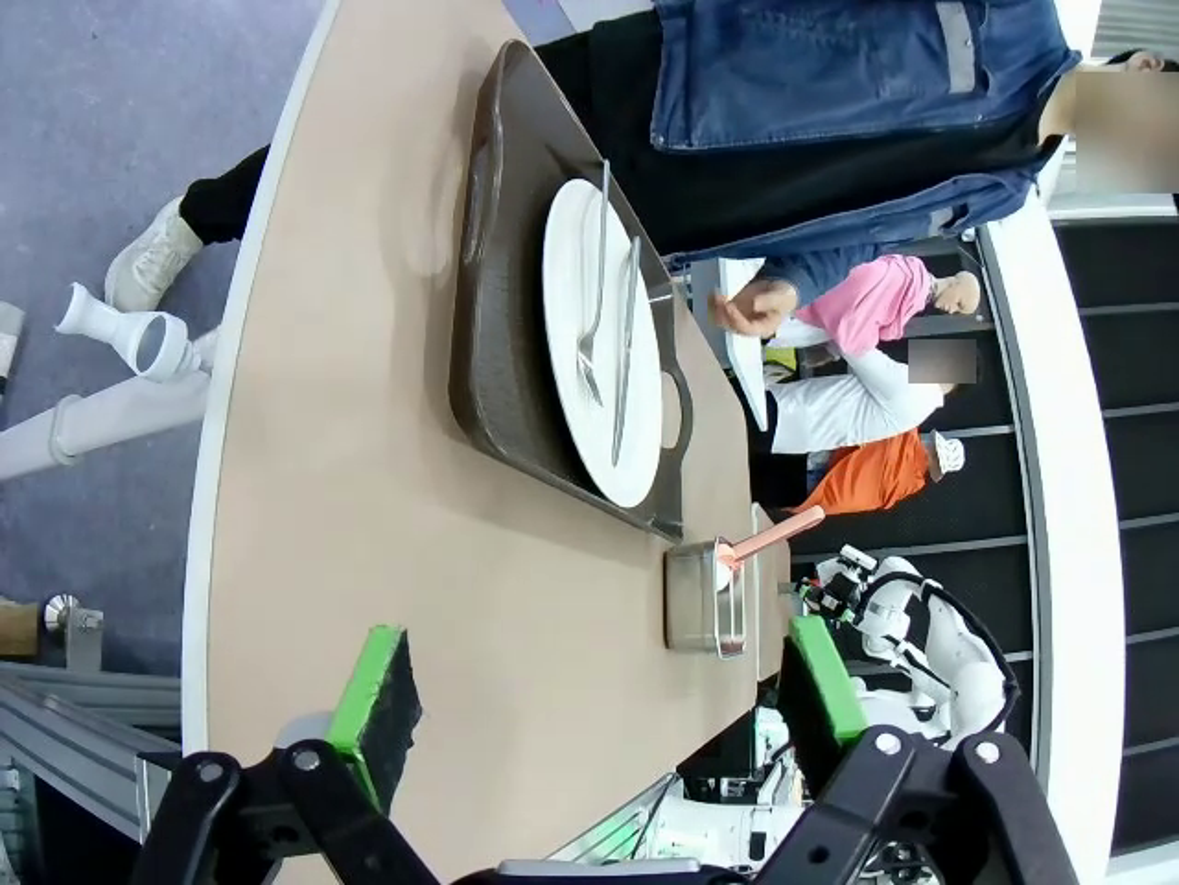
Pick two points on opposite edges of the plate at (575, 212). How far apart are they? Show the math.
True span: about 24.7 cm
Edges: (577, 179), (627, 505)
Span in the image = sqrt((627 - 577)^2 + (505 - 179)^2) = 330 px
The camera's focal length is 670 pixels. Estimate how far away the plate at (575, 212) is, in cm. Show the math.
Distance = focal length * true span / span in the image = 670 * 24.7 / 330 = 50.1 cm
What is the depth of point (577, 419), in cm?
44.4
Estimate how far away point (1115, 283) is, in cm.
335.2
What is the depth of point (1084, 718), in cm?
316.0
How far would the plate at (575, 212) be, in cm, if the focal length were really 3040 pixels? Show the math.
Distance = focal length * true span / span in the image = 3040 * 24.7 / 330 = 227.5 cm
